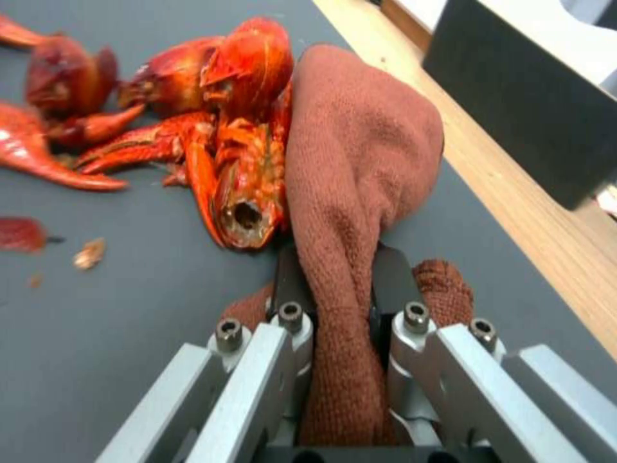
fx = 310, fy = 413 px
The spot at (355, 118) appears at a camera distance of 0.135 metres.
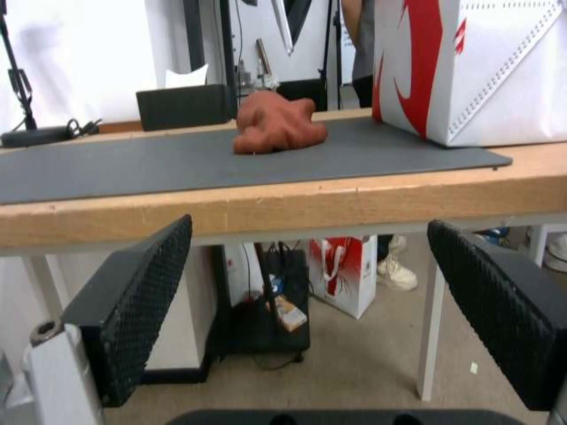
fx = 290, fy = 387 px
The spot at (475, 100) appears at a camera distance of 0.319 metres.
